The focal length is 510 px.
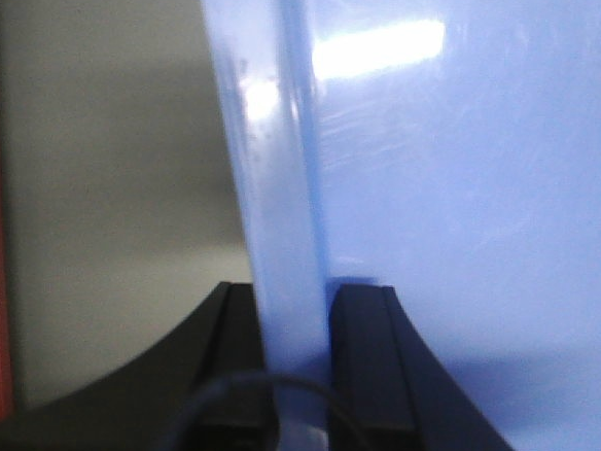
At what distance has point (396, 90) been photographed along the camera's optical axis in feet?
0.404

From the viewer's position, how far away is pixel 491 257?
0.137 meters

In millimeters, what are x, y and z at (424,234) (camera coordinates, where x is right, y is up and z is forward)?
(32, -2, 133)

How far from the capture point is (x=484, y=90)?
126mm

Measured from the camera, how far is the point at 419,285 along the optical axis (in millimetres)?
136

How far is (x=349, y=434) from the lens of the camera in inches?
2.96

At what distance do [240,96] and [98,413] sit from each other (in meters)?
0.050

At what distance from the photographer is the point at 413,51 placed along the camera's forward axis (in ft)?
0.396

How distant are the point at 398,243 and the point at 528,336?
47 mm

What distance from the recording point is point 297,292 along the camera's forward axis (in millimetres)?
89

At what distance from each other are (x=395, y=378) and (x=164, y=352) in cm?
3.7

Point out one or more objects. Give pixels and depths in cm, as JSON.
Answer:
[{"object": "blue tray", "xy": [471, 192], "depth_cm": 13.2}]

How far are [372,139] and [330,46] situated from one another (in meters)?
0.024

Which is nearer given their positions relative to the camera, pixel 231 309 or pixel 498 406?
pixel 231 309

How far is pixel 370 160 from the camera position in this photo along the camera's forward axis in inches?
5.03

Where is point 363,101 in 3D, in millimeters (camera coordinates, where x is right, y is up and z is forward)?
(15, 30, 123)

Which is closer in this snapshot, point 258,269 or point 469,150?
point 258,269

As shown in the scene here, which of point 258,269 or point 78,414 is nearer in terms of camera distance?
point 78,414
